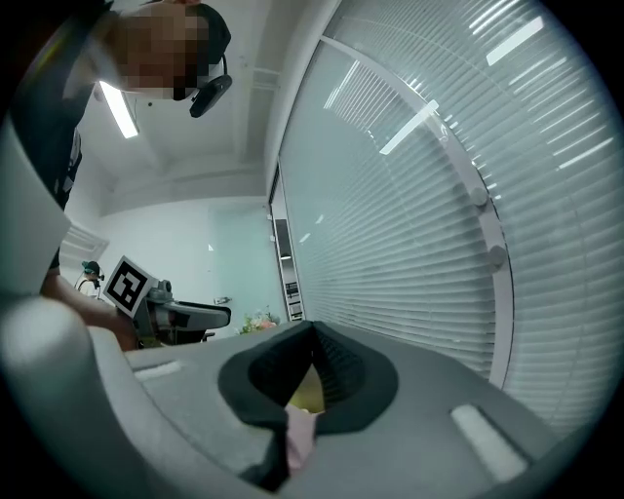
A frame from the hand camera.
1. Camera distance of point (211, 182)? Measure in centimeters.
The camera is 213.3 centimeters from point (211, 182).
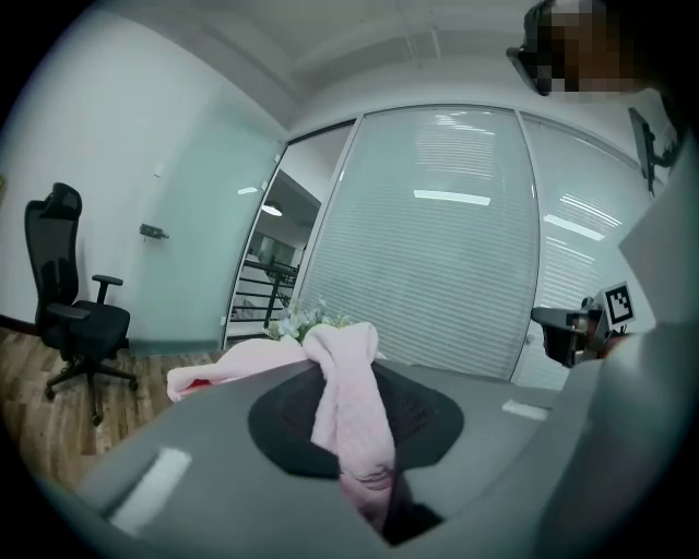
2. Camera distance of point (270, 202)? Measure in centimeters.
The camera is 226.2 centimeters from point (270, 202).
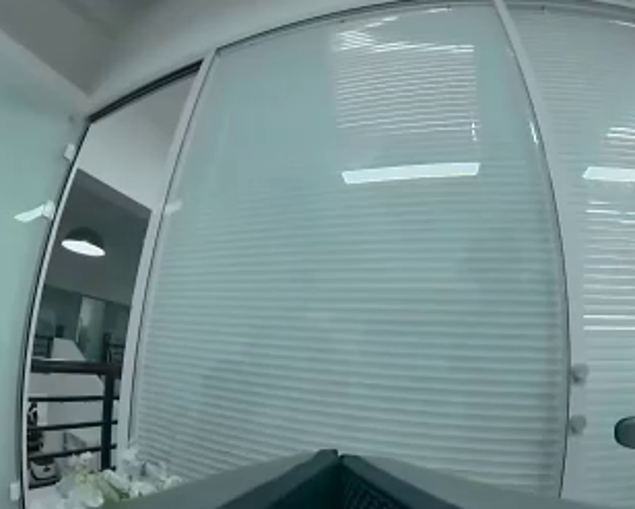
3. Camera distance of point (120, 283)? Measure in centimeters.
The camera is 225.5 centimeters from point (120, 283).
